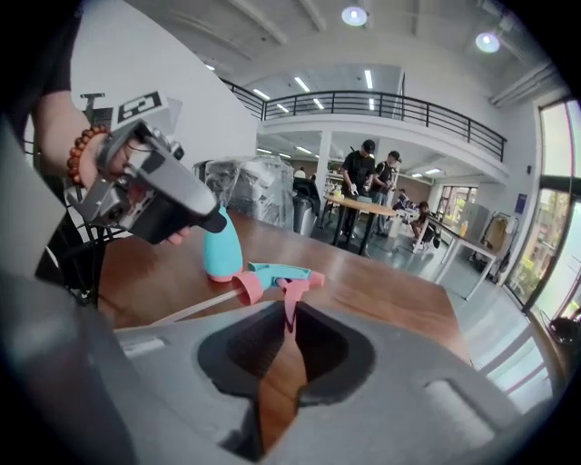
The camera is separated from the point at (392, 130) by 2330 mm.
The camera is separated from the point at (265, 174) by 867 mm.
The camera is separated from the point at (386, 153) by 3590 mm.
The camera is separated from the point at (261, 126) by 3849 mm.
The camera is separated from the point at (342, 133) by 2999 mm.
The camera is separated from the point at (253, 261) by 335 mm.
